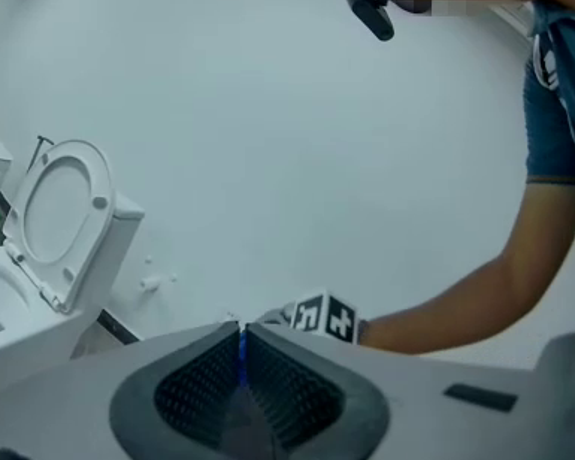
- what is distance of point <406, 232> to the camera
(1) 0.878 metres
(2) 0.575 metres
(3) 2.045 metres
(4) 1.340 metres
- (1)
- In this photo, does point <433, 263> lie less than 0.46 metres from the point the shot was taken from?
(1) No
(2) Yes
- (1)
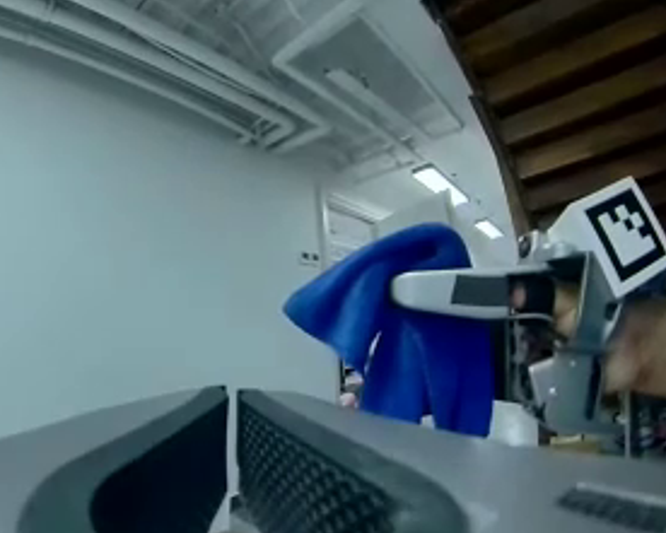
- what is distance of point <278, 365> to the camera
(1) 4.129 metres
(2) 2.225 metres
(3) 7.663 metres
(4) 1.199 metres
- (2)
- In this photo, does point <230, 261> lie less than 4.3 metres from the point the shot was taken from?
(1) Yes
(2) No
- (1)
